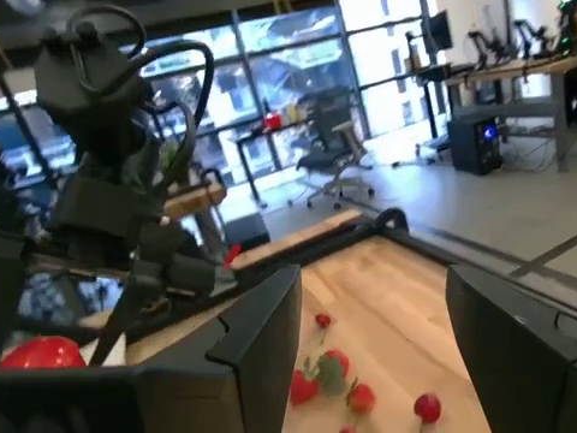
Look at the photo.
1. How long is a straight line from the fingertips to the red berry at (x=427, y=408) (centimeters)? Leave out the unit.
29.4
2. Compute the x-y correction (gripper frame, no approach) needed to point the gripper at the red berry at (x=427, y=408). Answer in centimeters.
right by 6.1, then down by 23.1
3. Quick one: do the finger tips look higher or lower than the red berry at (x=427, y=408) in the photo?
higher
